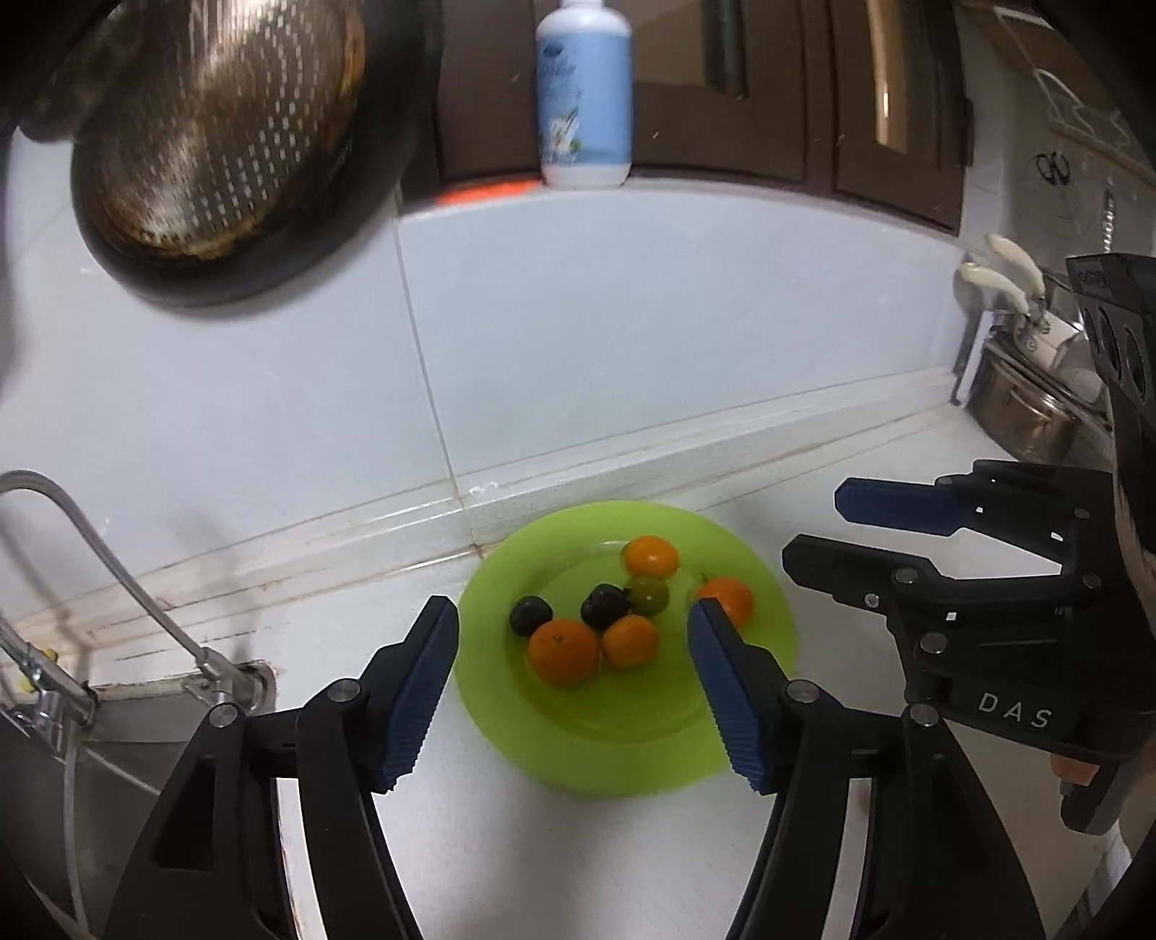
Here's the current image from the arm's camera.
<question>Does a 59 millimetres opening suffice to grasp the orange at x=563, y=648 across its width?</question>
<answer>Yes</answer>
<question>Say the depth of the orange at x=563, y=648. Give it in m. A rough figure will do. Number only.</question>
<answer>0.24</answer>
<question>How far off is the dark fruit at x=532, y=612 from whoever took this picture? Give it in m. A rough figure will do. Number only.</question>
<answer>0.27</answer>
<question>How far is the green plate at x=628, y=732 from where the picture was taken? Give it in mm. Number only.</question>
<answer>224</answer>
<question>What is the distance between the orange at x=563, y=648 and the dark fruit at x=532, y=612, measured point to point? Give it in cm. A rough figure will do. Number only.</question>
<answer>4</answer>
